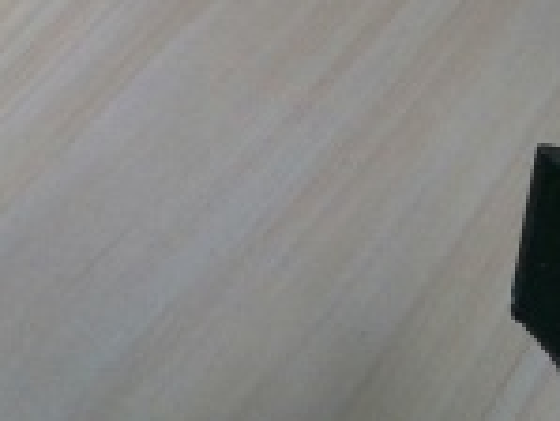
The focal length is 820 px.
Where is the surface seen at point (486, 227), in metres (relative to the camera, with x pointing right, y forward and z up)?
(0.043, 0.180, -0.003)

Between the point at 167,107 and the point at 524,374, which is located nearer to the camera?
the point at 524,374

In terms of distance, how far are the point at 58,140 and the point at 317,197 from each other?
2.41 inches

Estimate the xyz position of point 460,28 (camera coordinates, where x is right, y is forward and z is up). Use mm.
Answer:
(43, 204, 45)

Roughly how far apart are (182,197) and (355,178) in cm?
3.8

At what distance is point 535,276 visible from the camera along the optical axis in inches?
4.10

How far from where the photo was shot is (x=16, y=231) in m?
0.175

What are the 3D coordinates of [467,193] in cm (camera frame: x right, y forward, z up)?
(4.0, 18.4, 0.4)

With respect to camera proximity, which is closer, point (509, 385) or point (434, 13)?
point (509, 385)

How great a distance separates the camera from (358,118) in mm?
191

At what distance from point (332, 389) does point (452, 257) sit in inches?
1.50

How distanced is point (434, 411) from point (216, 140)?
73mm

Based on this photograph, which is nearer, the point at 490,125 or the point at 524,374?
the point at 524,374

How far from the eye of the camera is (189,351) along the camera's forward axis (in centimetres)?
16.5

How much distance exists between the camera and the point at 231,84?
0.195 metres

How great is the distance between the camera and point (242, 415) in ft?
0.524

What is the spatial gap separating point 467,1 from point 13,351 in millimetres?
137

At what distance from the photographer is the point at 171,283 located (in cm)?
17.1

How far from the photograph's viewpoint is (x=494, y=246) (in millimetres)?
178

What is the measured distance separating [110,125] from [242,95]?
0.032 meters

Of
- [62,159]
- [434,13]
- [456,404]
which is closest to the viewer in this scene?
[456,404]

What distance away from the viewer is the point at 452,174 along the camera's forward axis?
0.609 ft

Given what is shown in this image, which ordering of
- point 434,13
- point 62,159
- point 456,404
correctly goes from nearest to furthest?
point 456,404, point 62,159, point 434,13
